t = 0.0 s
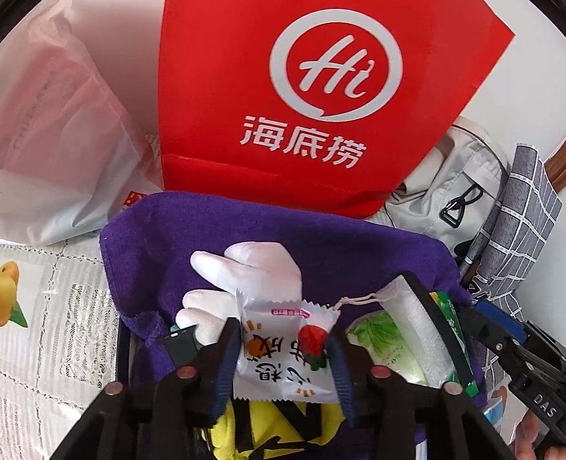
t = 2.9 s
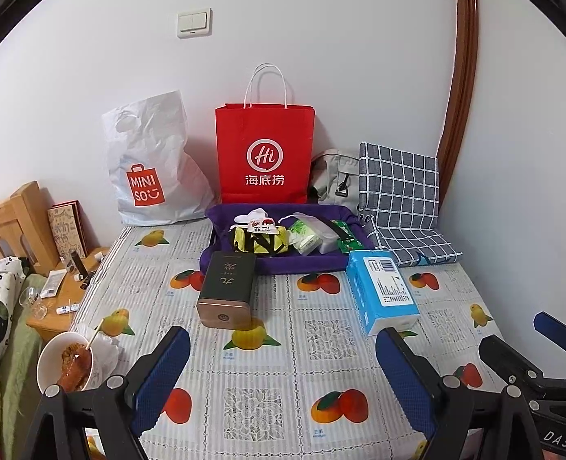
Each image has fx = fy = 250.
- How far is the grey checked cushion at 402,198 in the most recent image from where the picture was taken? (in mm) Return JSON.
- {"value_mm": 603}
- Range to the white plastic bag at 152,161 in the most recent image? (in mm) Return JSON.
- {"value_mm": 464}
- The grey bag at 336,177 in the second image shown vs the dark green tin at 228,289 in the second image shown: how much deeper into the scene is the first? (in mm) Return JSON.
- {"value_mm": 287}
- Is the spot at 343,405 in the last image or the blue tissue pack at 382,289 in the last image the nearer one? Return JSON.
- {"value": "spot at 343,405 in the last image"}
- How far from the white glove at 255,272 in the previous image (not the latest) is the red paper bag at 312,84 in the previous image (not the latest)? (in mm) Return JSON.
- {"value_mm": 128}
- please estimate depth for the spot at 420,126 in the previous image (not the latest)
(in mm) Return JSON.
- {"value_mm": 167}
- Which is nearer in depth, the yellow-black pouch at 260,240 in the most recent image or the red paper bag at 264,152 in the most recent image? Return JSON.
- {"value": "yellow-black pouch"}
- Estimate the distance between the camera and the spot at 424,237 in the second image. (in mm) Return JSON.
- {"value_mm": 598}
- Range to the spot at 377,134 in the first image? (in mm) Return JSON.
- {"value_mm": 176}
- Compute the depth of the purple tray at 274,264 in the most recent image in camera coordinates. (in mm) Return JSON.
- {"value_mm": 463}
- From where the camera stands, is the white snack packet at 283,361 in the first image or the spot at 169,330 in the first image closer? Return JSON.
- {"value": "white snack packet at 283,361 in the first image"}
